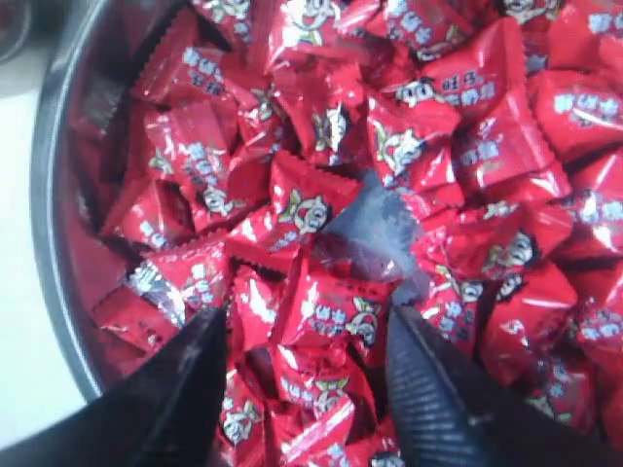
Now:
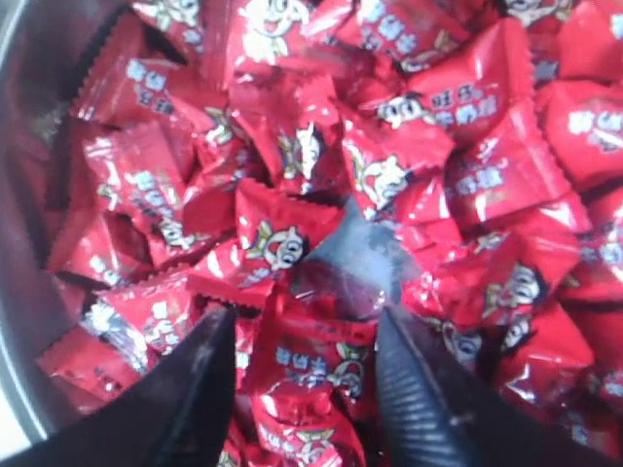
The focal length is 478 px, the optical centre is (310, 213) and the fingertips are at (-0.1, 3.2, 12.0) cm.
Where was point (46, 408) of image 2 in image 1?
[93, 360]
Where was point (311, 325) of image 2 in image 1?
[332, 283]
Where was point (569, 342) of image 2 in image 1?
[555, 289]
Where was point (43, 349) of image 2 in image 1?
[94, 305]
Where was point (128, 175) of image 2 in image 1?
[182, 146]
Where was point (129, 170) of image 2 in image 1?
[184, 142]
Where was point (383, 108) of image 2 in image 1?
[400, 91]
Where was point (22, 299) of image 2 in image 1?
[79, 258]
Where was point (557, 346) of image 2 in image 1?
[545, 292]
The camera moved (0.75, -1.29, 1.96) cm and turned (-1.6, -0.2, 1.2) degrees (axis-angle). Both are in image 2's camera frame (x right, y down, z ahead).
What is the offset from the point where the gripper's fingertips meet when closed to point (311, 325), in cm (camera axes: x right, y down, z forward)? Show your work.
In image 1: (332, 283)
Lens distortion: small
With the camera's turn undone = (332, 283) rotated by (1.6, 0.2, -1.2) degrees = (335, 269)
Parallax in y = 269 - 325 = -56 px
Pixels from centre = 269 - 213 = 56 px
Depth = (focal length · move down - pixels from centre · move ahead) / parallax = (478 · (-1.29) - 56 · 1.96) / (-56) = (-616.62 - 109.76) / (-56) = -726.38 / (-56) = 13.0 cm
Right of the camera = (x - centre x) · depth / focal length = (311 - 310) · 13.0 / 478 = 0.0 cm
Down from the camera = (y - centre y) · depth / focal length = (325 - 213) · 13.0 / 478 = 3.0 cm
Offset = (right, down, depth) - fingertips = (0.0, 3.0, 13.0) - (-0.1, 3.2, 12.0) = (0.1, -0.2, 1.0) cm
Between the fingers? maybe
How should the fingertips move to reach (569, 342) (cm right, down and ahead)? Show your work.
In image 1: (555, 289)
Lens distortion: small
With the camera's turn undone = (555, 289) rotated by (1.6, 0.2, -1.2) degrees = (558, 270)
Parallax in y = 270 - 342 = -72 px
Pixels from centre = 270 - 213 = 57 px
Depth = (focal length · move down - pixels from centre · move ahead) / parallax = (478 · (-1.29) - 57 · 1.96) / (-72) = (-616.62 - 111.72) / (-72) = -728.34 / (-72) = 10.1 cm
Right of the camera = (x - centre x) · depth / focal length = (569 - 310) · 10.1 / 478 = 5.5 cm
Down from the camera = (y - centre y) · depth / focal length = (342 - 213) · 10.1 / 478 = 2.7 cm
Offset = (right, down, depth) - fingertips = (5.5, 2.7, 10.1) - (-0.1, 3.2, 12.0) = (5.6, -0.5, -1.9) cm
Between the fingers? no
